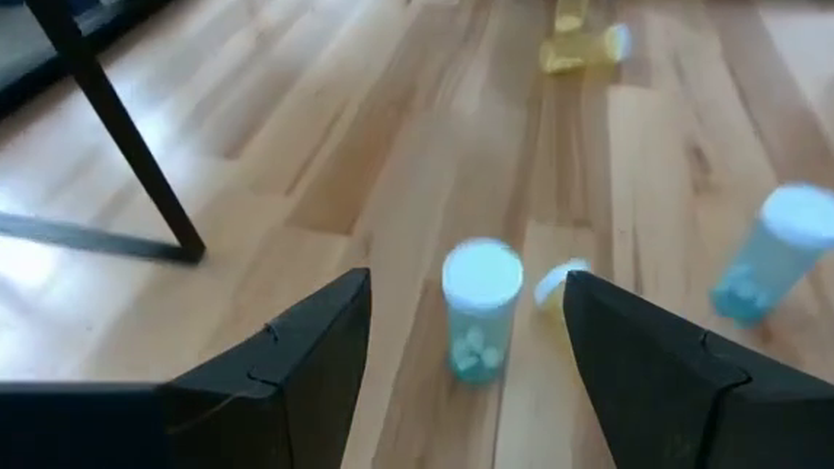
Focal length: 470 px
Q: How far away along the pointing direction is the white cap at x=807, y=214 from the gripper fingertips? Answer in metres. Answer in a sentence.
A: The approach-axis offset between the TCP and the white cap at x=807, y=214 is 0.059 metres.
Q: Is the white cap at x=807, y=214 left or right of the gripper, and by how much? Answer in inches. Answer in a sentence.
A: The lateral move that lines the hand up with the white cap at x=807, y=214 is 4.8 inches to the right.
